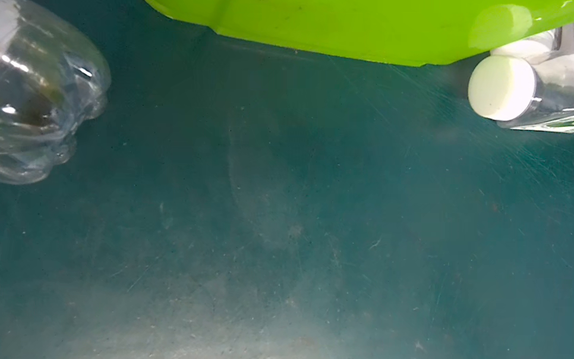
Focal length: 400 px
Q: how far away is pixel (24, 85) from the camera in this shot
A: 14.6 centimetres
Q: So how far away from us is pixel (63, 93) in this picture?
A: 15.4 centimetres
Q: Give me the depth of pixel (518, 145).
A: 30.3 centimetres
Q: What's the range from the camera to pixel (31, 214)?
A: 19.0 centimetres
Q: So how far is pixel (31, 214) from pixel (518, 145)?
A: 32.2 centimetres
Q: From this vantage point, how far off is pixel (213, 120)?
A: 21.8 centimetres
